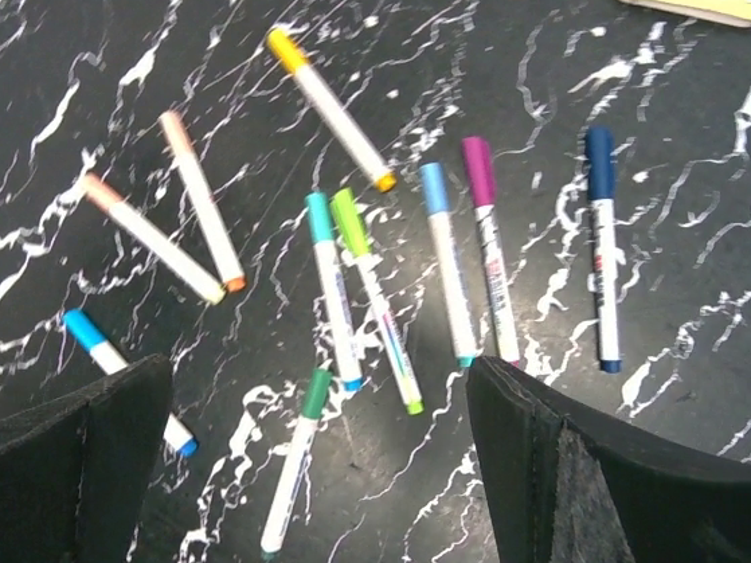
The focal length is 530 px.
Prompt: For a viewer looking at a mirror reflection of this photo, which item sits on the right-hand side, the blue cap at (431, 172) or the yellow cap at (290, 57)?
Options: the yellow cap | the blue cap
Response: the yellow cap

Prompt: Of the blue cap at (431, 172) or the teal cap at (317, 202), which would a right-moving sweep hit last?
Options: the blue cap | the teal cap
Response: the blue cap

